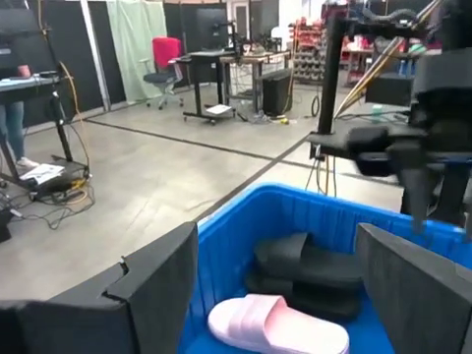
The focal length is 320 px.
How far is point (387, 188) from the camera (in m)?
2.711
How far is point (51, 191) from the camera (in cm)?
276.2
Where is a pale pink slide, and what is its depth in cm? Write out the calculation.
Pixel: (274, 324)
Edge pixels: (207, 324), (336, 324)
Apparent size = 336 - 207 = 129 px
Physical size ≈ 23.1 cm
Distance from the camera = focal length · physical size / apparent size = 320 · 23.1 / 129 = 57.3 cm
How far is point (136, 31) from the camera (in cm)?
494.2
